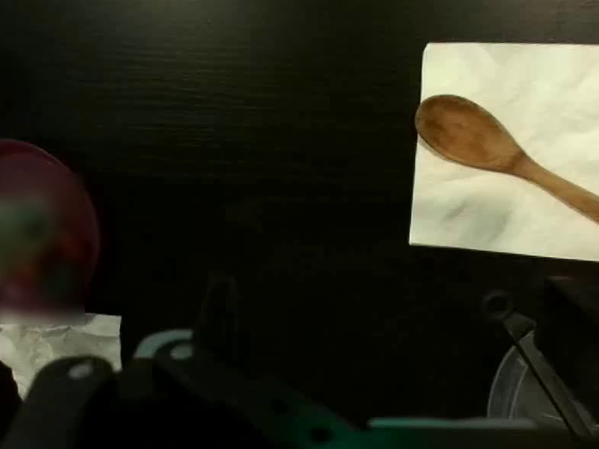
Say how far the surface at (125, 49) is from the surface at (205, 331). 44.7 cm.
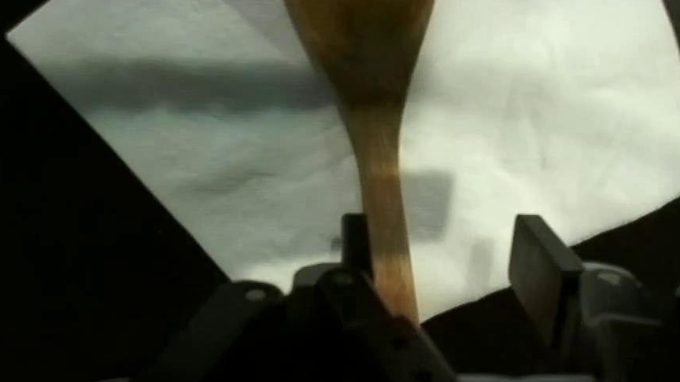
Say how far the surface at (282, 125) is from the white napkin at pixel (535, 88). 8.1 cm.
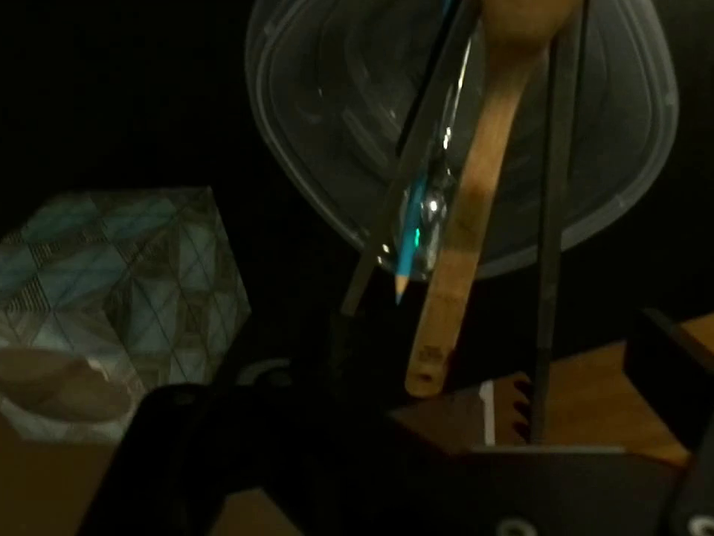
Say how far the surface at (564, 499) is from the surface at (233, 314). 34.1 cm.
